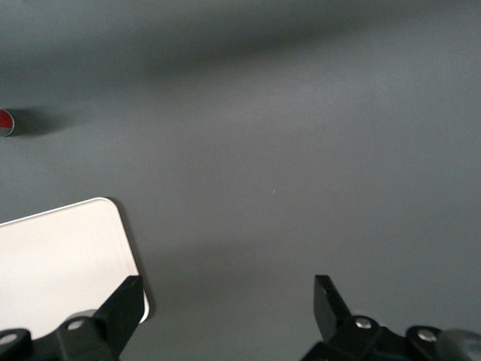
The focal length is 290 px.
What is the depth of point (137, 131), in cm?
55.0
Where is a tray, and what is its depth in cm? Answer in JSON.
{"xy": [71, 252], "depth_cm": 57.4}
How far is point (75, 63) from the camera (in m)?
0.537
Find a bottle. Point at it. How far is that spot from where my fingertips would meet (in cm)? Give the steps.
Where the fingertips would meet: at (225, 280), depth: about 15.5 cm
Bottle: at (4, 122), depth: about 52.7 cm
Forward = object depth - fingertip depth = 52.7 - 15.5 = 37.2 cm
Right of the fingertips: about -42.9 cm
Down from the fingertips: about -16.1 cm
Straight-line distance = sqrt(forward^2 + right^2 + down^2) = sqrt(37.2^2 + (-42.9)^2 + (-16.1)^2) = 59.0 cm
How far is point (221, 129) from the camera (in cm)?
54.9
